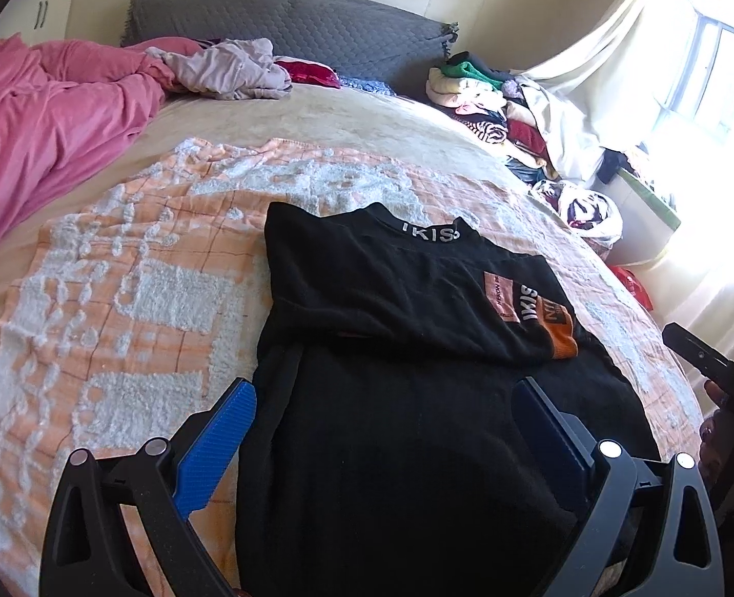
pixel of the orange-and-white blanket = x=125, y=297
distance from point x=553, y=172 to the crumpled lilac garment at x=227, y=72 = 1.80 meters.
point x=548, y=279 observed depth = 0.40 meters.
